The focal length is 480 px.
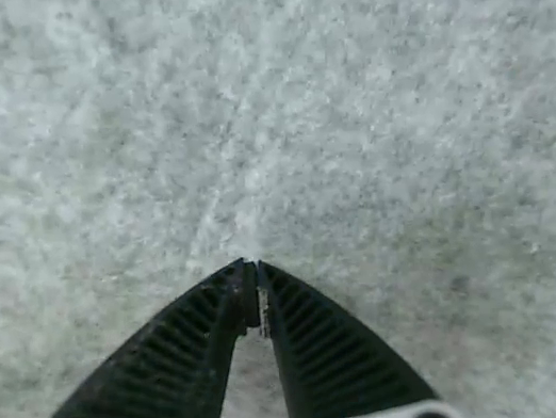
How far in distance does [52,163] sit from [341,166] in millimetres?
72

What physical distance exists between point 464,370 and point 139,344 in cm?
10.8

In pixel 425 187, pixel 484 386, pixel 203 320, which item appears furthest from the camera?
pixel 484 386

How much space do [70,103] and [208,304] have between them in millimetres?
57

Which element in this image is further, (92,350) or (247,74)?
(92,350)

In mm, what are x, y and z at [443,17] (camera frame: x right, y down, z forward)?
(40, -46, 116)

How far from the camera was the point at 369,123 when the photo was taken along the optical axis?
123mm

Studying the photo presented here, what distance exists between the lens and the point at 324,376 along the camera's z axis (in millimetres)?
90

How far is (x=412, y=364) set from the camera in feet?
0.500

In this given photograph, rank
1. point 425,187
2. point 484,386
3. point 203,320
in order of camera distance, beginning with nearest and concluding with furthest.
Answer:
1. point 203,320
2. point 425,187
3. point 484,386

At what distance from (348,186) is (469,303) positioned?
0.055m

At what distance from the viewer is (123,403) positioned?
0.085 meters

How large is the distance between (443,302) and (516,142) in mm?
51

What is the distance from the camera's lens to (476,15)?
11.6 centimetres

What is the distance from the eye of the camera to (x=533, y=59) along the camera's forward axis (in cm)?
12.1

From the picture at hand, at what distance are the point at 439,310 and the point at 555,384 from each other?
0.172 ft

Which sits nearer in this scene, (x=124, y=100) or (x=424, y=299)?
(x=124, y=100)

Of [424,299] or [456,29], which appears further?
[424,299]

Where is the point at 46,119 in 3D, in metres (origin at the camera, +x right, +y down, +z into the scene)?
(-0.055, -0.021, 0.117)

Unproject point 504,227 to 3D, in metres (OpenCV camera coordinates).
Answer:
(0.065, 0.005, 0.138)

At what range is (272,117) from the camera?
0.395 ft

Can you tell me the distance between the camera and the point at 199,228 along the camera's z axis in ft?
0.426

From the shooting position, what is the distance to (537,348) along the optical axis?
0.503ft
